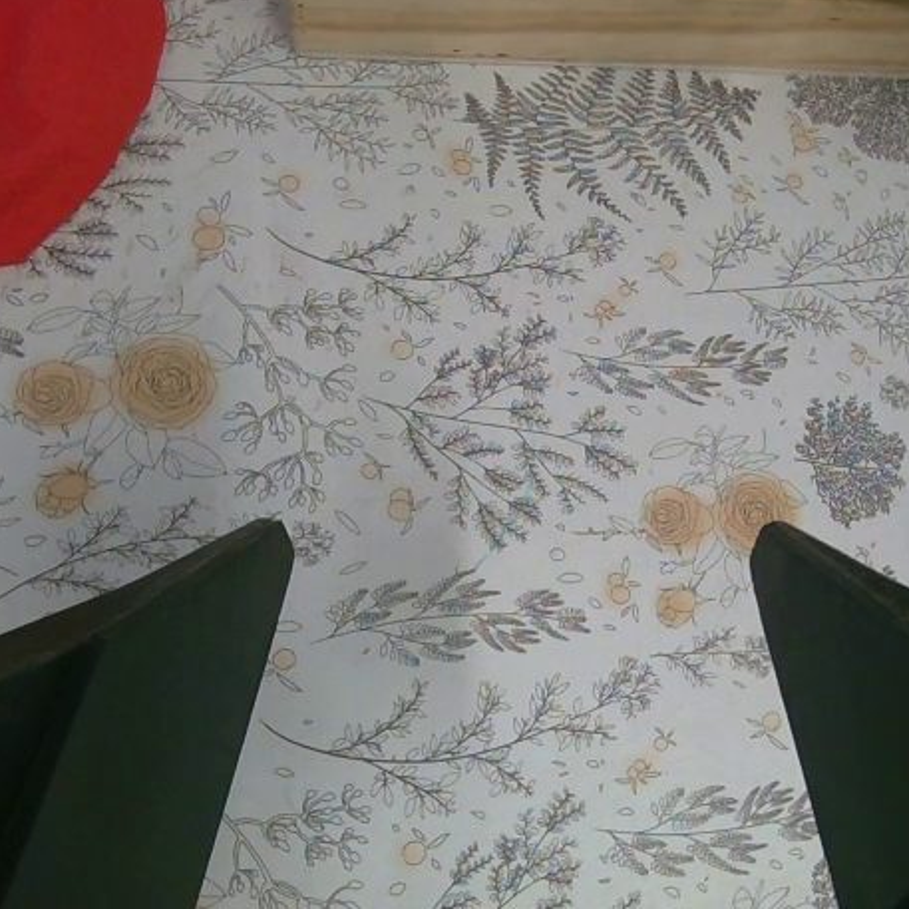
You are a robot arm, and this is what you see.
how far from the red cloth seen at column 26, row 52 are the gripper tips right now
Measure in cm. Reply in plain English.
The Euclidean distance from the gripper fingertips to the red cloth is 29.7 centimetres.
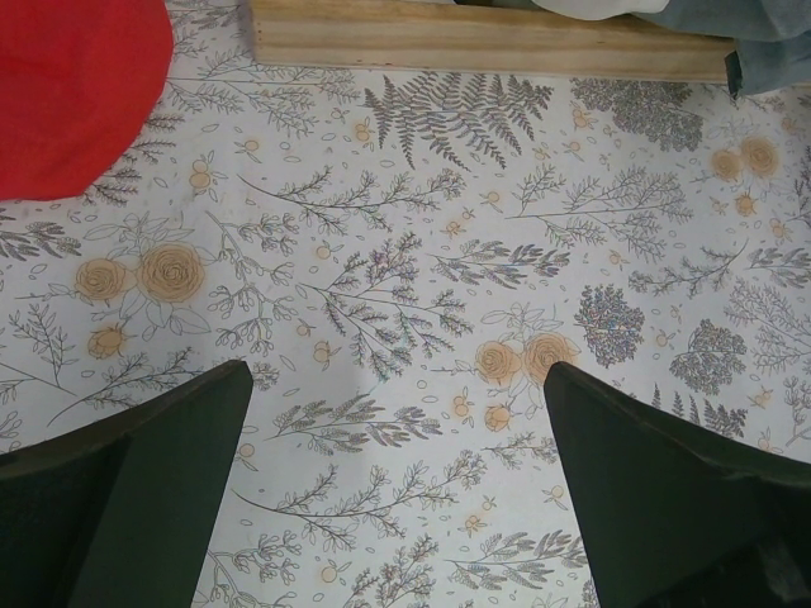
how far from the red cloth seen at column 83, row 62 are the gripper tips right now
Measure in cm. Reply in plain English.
The Euclidean distance from the gripper fingertips to the red cloth is 29.5 centimetres.
